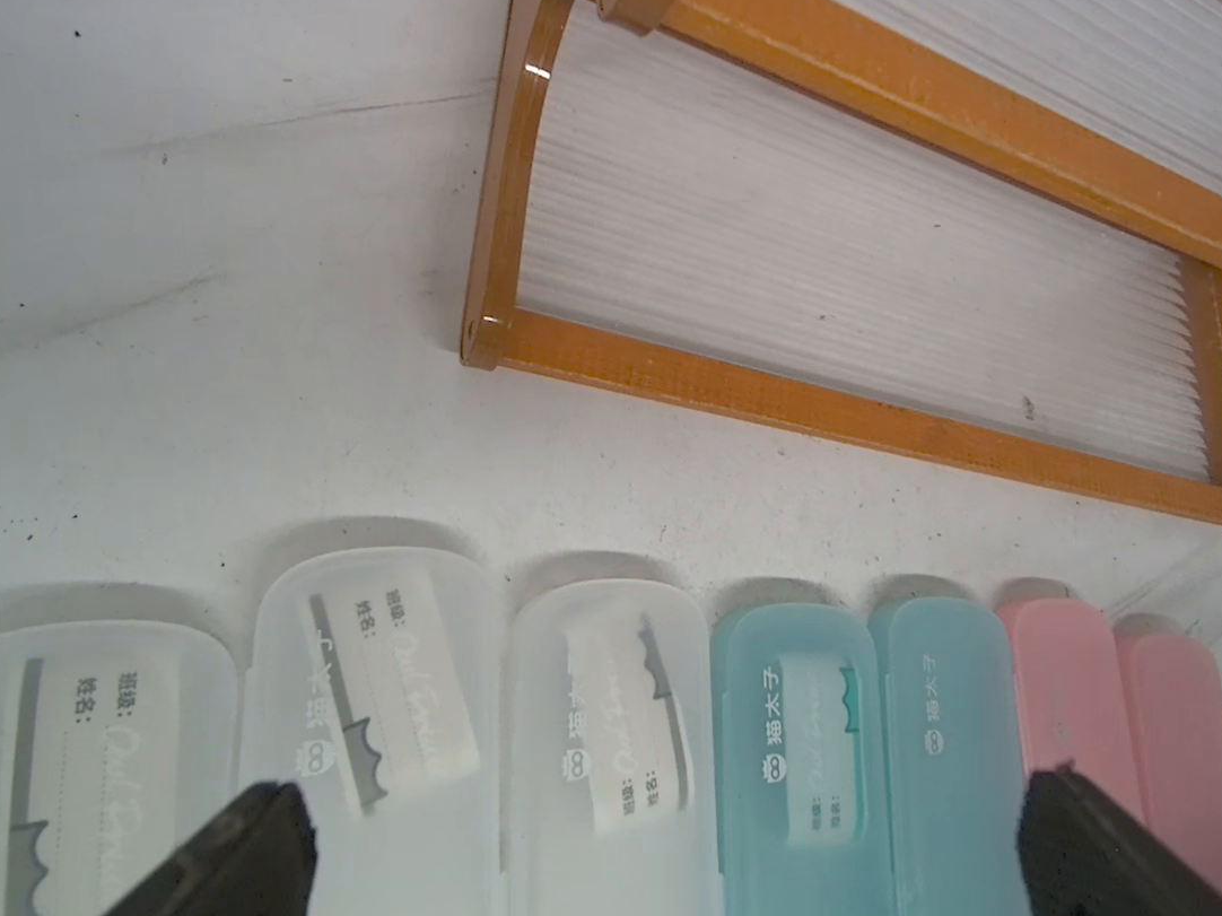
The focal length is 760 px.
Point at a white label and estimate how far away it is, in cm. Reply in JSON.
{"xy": [625, 720], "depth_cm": 28.2}
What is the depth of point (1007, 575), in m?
0.393
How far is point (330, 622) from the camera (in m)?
0.247
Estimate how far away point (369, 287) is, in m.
0.279
